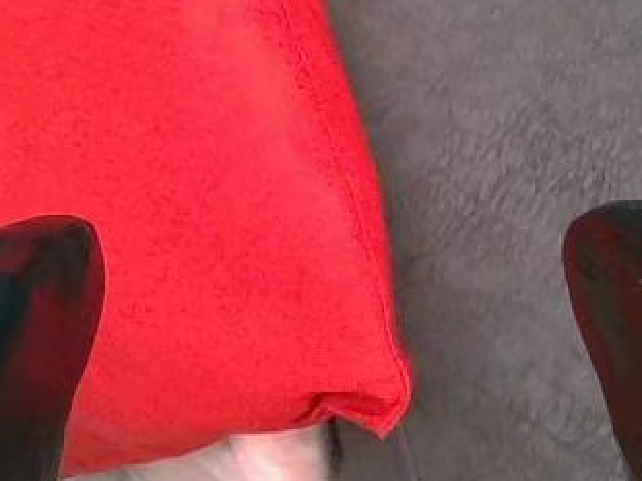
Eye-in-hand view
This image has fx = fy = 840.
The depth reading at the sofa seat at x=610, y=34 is 29.1 cm.
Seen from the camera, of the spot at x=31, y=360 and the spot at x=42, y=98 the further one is the spot at x=42, y=98.
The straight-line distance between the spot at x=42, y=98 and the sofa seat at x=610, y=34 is 20.6 cm.
